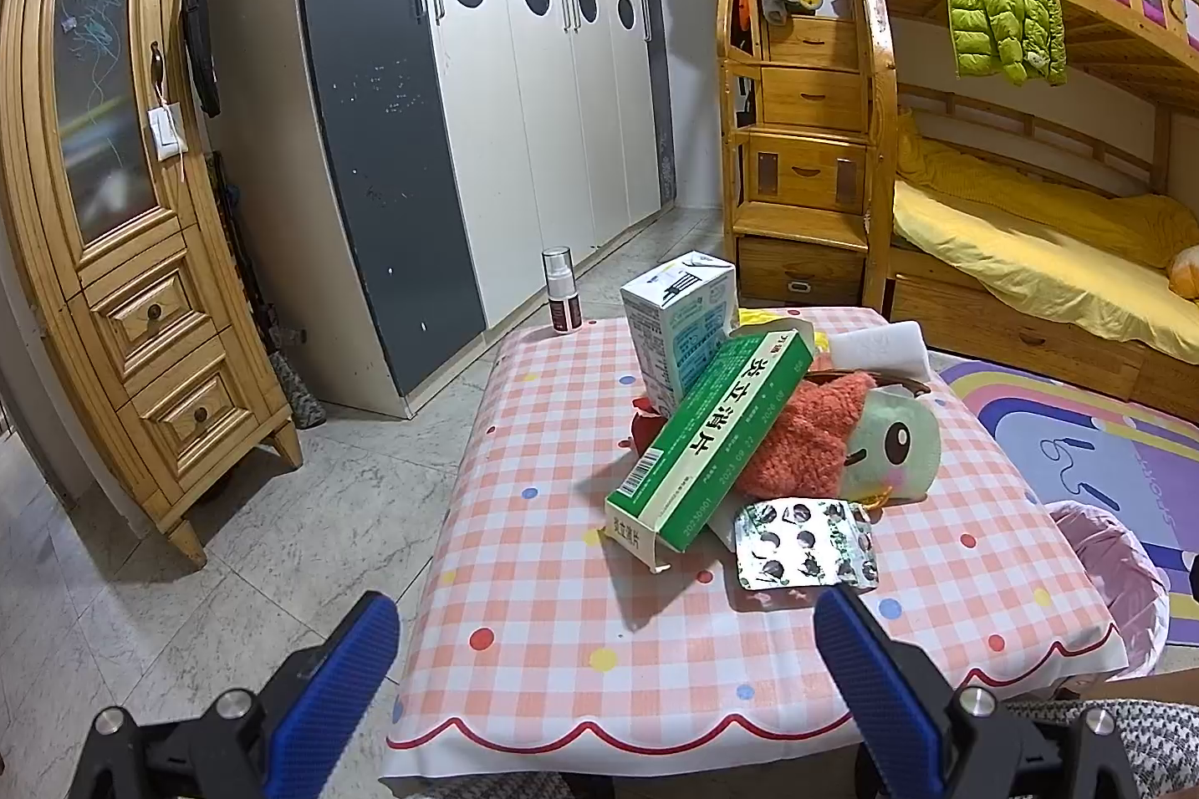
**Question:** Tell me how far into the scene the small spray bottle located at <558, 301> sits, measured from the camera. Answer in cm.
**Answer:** 55.3 cm

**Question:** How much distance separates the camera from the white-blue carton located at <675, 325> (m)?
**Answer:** 0.300 m

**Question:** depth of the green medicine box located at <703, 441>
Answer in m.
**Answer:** 0.272 m

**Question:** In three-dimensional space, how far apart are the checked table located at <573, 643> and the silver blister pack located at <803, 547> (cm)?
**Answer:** 14.1 cm

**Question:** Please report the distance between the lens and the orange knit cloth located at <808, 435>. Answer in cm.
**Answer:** 29.2 cm

